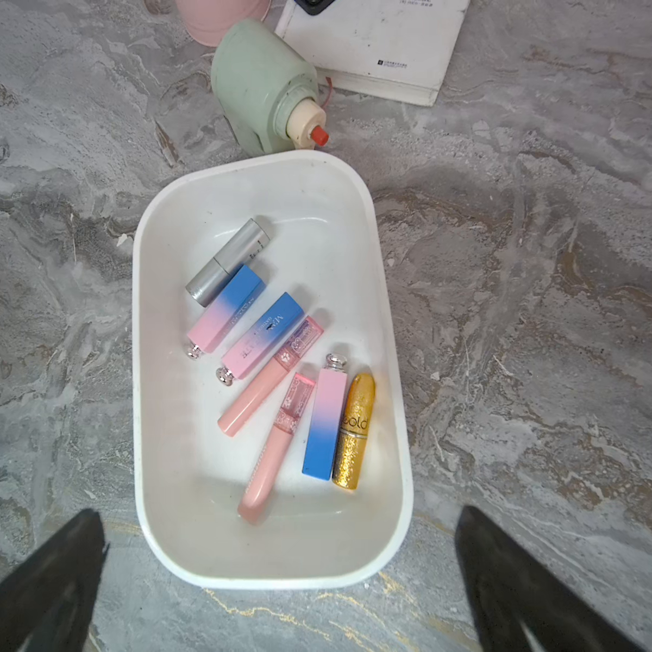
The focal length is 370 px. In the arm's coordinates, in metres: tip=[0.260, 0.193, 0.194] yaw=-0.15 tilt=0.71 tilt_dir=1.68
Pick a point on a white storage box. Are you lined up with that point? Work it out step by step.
White storage box: at (143, 315)
Going straight down, the gripper lands at: (336, 454)
Gap right in the picture ≈ -0.126 m
Gap up in the picture ≈ 0.086 m
Picture right, in the arm's axes = (cos(yaw), sin(yaw)) = (cos(-0.15), sin(-0.15)) = (0.989, -0.149)
Picture up, in the arm's axes = (-sin(yaw), cos(yaw)) = (0.149, 0.989)
Move = gap right * picture right + gap up * picture up = -0.126 * (0.989, -0.149) + 0.086 * (0.149, 0.989) = (-0.112, 0.104) m
New position = tip + move = (0.260, 0.193) + (-0.112, 0.104) = (0.148, 0.297) m
Distance to move = sqrt((-0.112)^2 + 0.104^2) = 0.153 m
Lined up (within 0.02 m)? 0.153 >= 0.02, so no
